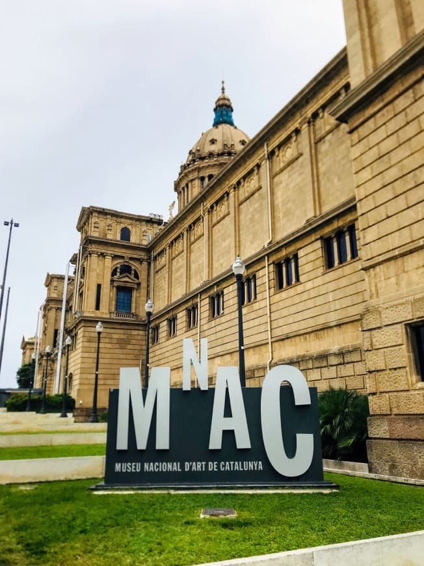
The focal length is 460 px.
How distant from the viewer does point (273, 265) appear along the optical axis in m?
27.0

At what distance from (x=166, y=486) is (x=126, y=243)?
43.4 meters

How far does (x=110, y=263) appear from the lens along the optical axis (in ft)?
166

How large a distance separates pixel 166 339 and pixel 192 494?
34405mm

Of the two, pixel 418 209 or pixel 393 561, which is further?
pixel 418 209

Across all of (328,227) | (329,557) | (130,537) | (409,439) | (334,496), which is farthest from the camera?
(328,227)

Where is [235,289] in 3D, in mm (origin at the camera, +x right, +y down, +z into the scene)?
(1603, 417, 31078)

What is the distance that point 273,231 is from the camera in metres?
27.7

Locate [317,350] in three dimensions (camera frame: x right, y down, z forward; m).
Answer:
(5.06, 3.24, 22.17)

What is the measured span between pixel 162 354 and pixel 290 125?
25266 millimetres

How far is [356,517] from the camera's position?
7.38 meters

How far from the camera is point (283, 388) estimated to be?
34.9ft

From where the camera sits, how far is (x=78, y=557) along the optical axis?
565 cm

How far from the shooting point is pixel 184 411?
10336 millimetres

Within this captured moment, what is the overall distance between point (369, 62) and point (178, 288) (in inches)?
1176

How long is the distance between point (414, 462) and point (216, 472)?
5.23 metres

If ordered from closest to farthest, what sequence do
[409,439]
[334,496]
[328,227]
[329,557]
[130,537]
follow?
1. [329,557]
2. [130,537]
3. [334,496]
4. [409,439]
5. [328,227]

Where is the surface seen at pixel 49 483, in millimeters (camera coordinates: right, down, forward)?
(-3693, 4567, 10477)

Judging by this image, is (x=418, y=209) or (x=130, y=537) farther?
(x=418, y=209)

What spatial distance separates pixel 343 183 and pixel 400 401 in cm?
1301

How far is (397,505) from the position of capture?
8406 mm

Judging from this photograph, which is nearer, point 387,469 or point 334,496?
point 334,496

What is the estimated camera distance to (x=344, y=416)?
1438cm
